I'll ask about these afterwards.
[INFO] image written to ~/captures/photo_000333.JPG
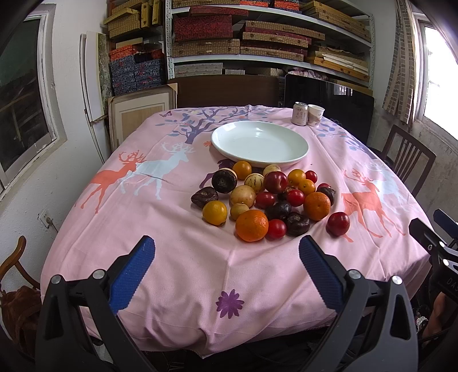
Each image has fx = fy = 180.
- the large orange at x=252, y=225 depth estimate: 22.8 cm
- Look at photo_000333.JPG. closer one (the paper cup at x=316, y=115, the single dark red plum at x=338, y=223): the single dark red plum
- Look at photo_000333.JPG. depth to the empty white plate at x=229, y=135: 49.8 cm
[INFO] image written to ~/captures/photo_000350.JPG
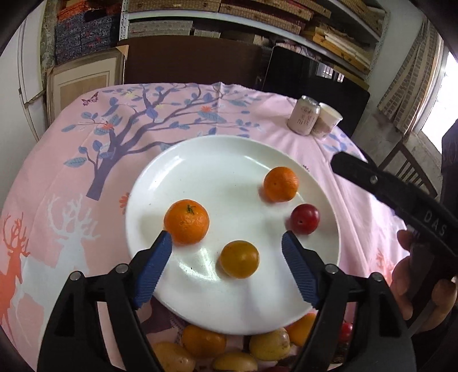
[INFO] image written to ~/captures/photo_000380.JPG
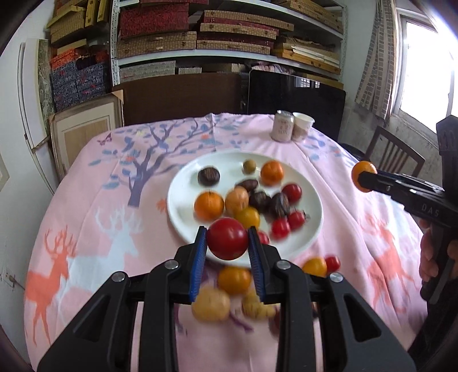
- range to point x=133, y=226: 25.0 cm
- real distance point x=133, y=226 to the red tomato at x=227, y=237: 20.7 cm
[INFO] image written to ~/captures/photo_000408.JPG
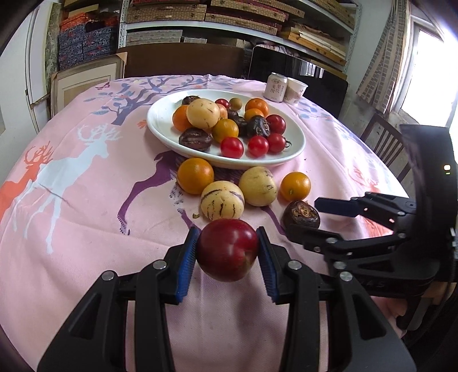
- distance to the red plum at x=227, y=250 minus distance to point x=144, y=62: -76.5 cm
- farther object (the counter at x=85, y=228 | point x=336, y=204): point x=336, y=204
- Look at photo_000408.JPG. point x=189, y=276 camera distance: 8.4 cm
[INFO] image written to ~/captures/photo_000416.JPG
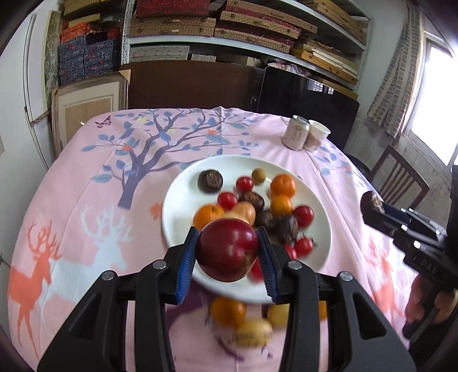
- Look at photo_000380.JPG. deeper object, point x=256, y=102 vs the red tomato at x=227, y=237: point x=256, y=102
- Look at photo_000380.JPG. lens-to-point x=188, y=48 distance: 85.3 cm
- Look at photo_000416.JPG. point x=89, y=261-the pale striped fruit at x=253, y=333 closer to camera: the pale striped fruit at x=253, y=333
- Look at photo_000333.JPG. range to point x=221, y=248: 22.6 cm
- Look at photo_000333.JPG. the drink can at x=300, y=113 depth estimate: 61.4 cm
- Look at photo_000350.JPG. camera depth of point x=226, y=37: 83.5 cm
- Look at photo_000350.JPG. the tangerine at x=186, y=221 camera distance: 15.6 cm
